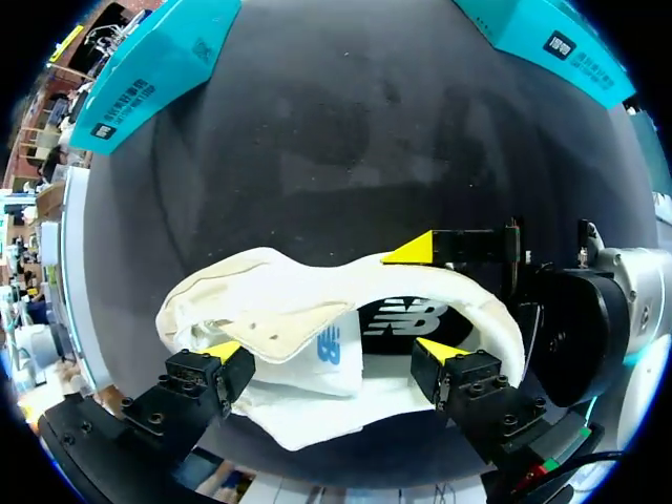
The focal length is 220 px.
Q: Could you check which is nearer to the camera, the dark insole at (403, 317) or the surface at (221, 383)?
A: surface at (221, 383)
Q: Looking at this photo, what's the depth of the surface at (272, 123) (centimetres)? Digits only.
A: 19.5
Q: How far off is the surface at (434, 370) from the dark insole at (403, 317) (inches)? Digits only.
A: 2.7
